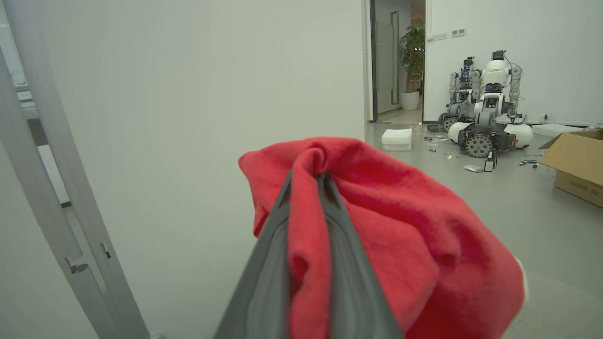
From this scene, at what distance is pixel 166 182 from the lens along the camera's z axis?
1.615 ft

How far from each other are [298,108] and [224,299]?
1.967ft

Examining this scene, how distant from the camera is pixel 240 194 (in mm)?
628

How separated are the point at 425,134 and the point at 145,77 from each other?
12.029 ft

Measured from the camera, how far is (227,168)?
59.0 centimetres

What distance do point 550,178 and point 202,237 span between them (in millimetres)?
2486

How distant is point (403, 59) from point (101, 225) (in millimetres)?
5324

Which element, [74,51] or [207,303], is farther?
[207,303]

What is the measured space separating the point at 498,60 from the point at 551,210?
1.852 metres

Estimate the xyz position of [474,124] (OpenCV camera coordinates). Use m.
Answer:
(1.802, -0.398, 2.352)

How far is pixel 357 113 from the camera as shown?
39.44 inches

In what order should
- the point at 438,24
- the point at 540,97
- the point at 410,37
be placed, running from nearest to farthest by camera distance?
the point at 540,97
the point at 438,24
the point at 410,37

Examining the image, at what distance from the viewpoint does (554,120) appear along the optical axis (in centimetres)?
283.3

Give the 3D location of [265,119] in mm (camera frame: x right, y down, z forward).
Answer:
(-101, -124, 659)

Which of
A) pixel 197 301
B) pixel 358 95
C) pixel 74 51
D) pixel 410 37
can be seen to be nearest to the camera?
pixel 74 51

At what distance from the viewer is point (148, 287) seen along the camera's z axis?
49.1 centimetres

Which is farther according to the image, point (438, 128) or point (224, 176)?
point (438, 128)

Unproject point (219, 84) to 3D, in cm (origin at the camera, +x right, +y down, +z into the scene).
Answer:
(-19.6, -18.9, 55.1)

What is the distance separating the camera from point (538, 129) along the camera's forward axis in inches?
112.52

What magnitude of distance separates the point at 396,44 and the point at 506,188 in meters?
3.828

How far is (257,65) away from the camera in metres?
0.621

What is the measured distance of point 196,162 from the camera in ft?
1.745

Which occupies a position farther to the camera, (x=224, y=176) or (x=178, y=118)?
(x=224, y=176)
